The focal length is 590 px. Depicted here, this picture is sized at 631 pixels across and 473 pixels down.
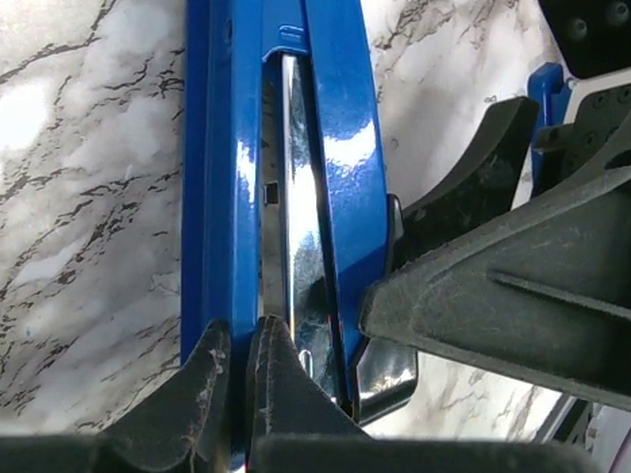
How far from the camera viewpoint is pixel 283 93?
0.146m

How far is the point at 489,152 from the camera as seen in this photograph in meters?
0.216

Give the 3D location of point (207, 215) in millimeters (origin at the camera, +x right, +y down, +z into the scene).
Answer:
(-26, -5, 139)

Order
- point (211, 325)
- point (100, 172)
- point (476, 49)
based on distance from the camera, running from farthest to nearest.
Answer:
point (476, 49) → point (100, 172) → point (211, 325)

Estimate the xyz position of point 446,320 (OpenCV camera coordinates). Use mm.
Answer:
(33, 21, 149)

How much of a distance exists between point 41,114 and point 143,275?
5.2 centimetres

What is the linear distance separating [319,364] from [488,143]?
11.6cm

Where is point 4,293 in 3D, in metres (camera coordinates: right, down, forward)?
(-0.075, 0.014, 0.136)

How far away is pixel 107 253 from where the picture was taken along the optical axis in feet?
0.510

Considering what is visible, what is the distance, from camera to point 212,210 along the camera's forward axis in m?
0.138

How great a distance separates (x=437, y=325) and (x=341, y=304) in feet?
0.080

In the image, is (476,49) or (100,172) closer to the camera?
(100,172)

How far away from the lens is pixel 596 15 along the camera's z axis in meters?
0.224

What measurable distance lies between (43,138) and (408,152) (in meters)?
0.161

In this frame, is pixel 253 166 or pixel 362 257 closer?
pixel 253 166

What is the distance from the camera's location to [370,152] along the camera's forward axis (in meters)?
0.157

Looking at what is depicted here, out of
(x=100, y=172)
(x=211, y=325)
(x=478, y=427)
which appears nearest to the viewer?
(x=211, y=325)

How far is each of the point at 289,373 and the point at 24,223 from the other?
7.9 cm

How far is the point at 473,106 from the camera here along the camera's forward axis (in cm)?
29.7

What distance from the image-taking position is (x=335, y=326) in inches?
6.04

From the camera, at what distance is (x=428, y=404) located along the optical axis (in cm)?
30.9

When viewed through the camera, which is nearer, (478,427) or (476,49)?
(476,49)
